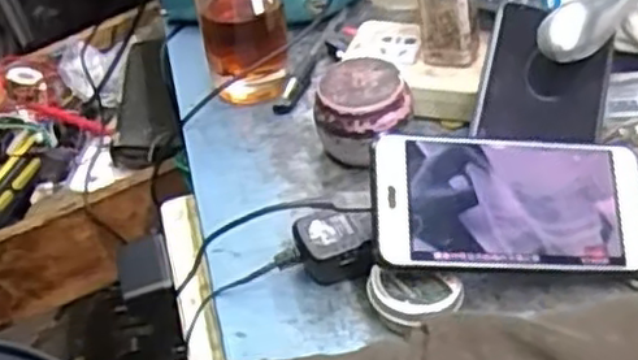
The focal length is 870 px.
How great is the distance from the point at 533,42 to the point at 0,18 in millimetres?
1620

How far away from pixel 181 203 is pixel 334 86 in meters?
0.14

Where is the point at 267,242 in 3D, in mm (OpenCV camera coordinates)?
(-31, 37, 522)

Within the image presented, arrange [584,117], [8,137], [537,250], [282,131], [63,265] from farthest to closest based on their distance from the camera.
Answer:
[8,137], [63,265], [282,131], [584,117], [537,250]

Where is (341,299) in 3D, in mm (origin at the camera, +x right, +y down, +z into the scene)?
(13, 68, 494)

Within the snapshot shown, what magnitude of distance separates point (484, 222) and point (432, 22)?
0.16 meters

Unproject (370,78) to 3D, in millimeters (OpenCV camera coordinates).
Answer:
(33, -65, 559)

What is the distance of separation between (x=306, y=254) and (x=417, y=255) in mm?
68

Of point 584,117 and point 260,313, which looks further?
point 584,117

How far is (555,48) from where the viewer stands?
0.54 metres

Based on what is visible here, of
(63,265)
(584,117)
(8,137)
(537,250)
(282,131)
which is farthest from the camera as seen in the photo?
(8,137)

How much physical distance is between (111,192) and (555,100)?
1.241 ft

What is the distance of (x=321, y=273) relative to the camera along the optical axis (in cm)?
49.2

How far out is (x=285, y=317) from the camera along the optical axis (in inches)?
19.18

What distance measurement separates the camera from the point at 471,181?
482 millimetres

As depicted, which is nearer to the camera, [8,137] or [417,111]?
[417,111]

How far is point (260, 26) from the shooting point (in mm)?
650

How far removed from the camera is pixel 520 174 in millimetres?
487

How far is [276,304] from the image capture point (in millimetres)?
493

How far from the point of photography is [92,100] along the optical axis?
2.842 feet

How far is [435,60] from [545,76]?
0.238 feet

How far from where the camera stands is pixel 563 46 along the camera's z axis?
1.762ft

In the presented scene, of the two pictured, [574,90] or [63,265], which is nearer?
[574,90]
